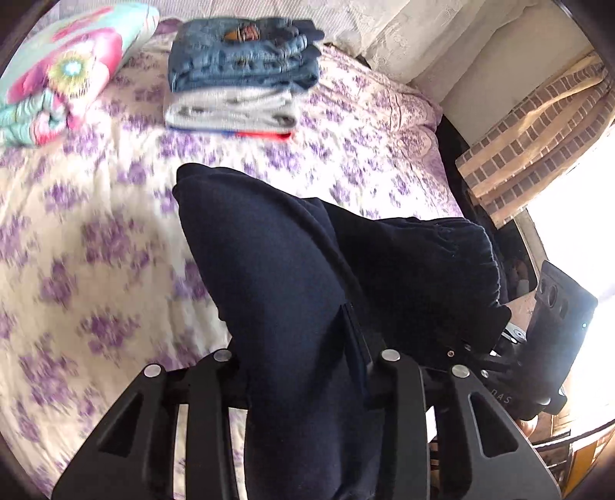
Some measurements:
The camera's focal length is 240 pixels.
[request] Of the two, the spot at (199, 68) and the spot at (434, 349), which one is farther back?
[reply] the spot at (199, 68)
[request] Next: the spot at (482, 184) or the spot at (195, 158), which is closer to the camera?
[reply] the spot at (195, 158)
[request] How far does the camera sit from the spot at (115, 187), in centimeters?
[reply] 19.8 cm
